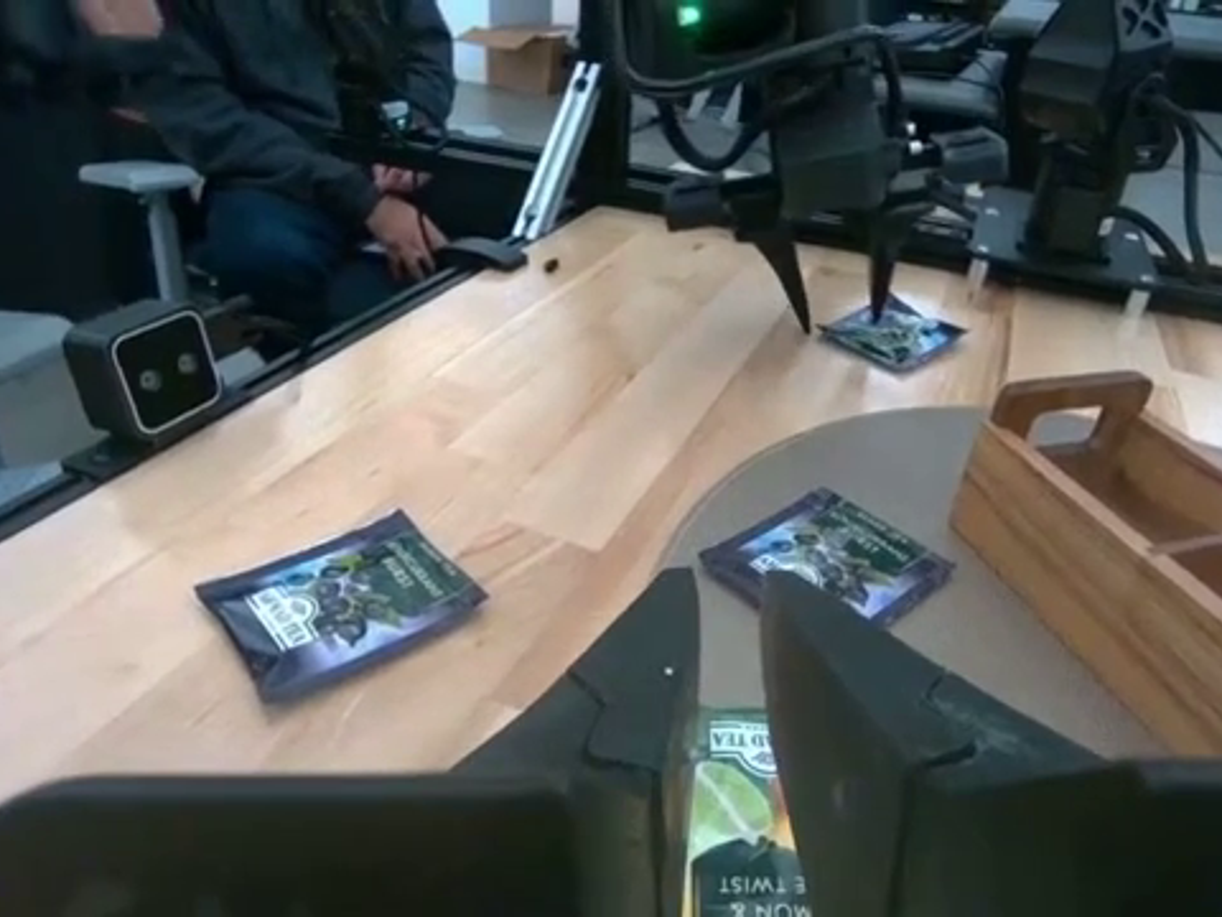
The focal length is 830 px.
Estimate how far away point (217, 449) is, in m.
0.353
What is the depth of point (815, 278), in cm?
57.6
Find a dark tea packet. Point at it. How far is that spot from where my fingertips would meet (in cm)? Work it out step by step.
Where the fingertips would meet: at (740, 604), depth ≈ 10.9 cm
Dark tea packet: at (329, 610), depth ≈ 27.0 cm
Forward = object depth - fingertip depth = 27.0 - 10.9 = 16.1 cm
Right of the fingertips ≈ -11.9 cm
Down from the fingertips ≈ 2.9 cm
Straight-line distance = √(forward² + right² + down²) = √(16.1² + (-11.9)² + 2.9²) = 20.2 cm
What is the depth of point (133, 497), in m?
0.322
